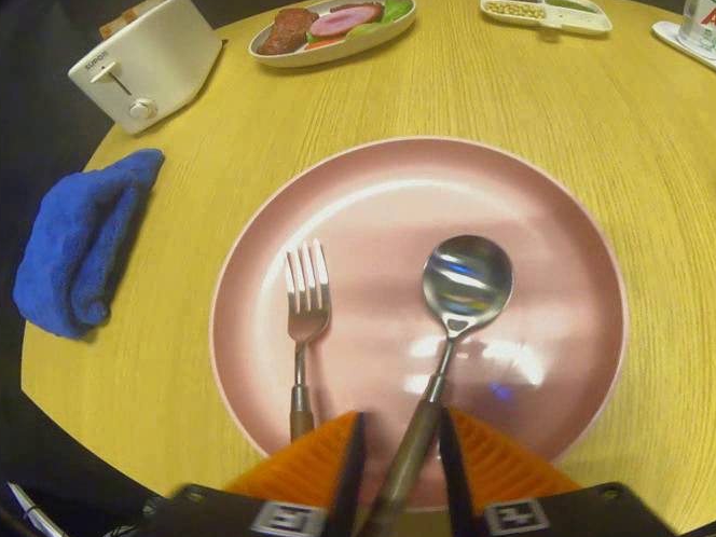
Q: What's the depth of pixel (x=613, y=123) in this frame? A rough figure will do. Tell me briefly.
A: Measured from the camera, pixel (x=613, y=123) is 18 centimeters away.
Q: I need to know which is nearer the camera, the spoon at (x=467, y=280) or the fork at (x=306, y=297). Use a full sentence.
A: When the spoon at (x=467, y=280) and the fork at (x=306, y=297) are compared by distance to the camera, the closer is the spoon.
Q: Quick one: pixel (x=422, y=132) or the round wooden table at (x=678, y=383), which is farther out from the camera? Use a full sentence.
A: Of the two, the round wooden table at (x=678, y=383) and pixel (x=422, y=132), the farther is pixel (x=422, y=132).
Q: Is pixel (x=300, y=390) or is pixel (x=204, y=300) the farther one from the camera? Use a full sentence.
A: Measured from the camera, the farther of pixel (x=300, y=390) and pixel (x=204, y=300) is pixel (x=204, y=300).
